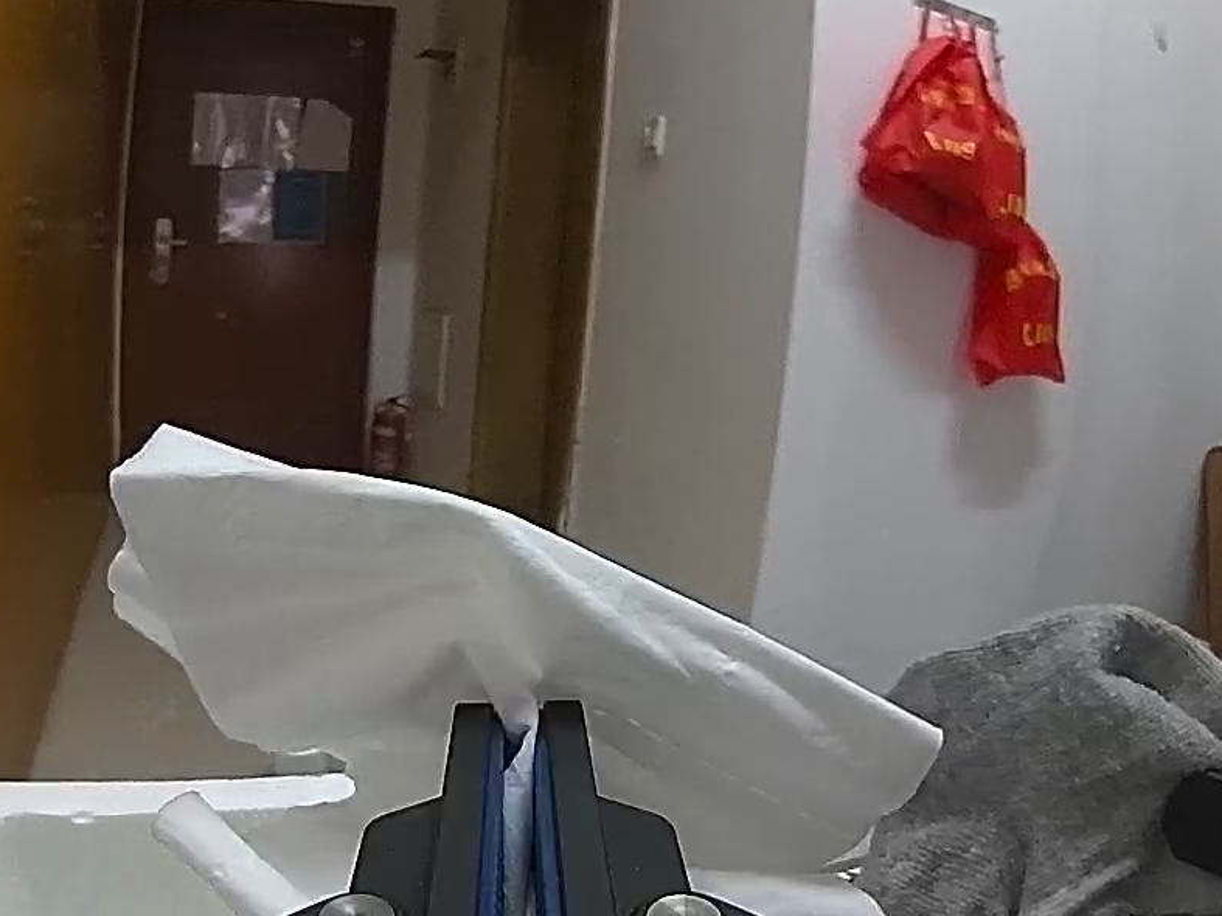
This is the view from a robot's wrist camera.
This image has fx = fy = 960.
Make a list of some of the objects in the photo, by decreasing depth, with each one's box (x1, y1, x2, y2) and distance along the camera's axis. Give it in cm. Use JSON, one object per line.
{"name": "fire extinguisher", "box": [368, 396, 410, 478], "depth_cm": 379.5}
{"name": "red plastic bag", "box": [859, 28, 1064, 385], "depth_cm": 129.7}

